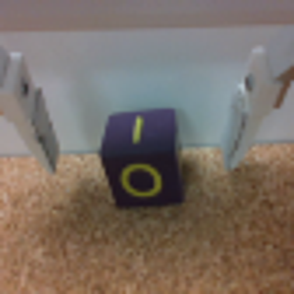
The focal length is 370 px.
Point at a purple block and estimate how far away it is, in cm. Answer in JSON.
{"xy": [141, 155], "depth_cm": 16.3}
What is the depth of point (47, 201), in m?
0.20
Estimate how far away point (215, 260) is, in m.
0.15
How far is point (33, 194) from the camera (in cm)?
20.2
